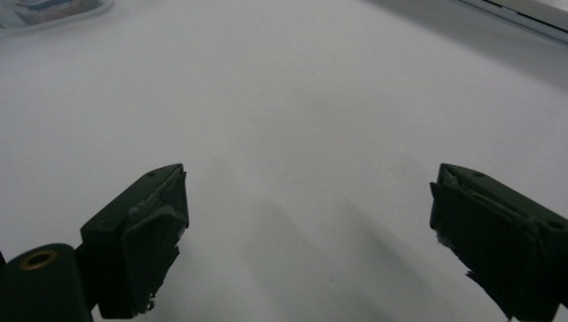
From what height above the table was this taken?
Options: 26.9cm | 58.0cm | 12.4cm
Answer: 12.4cm
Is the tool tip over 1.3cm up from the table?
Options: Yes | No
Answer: Yes
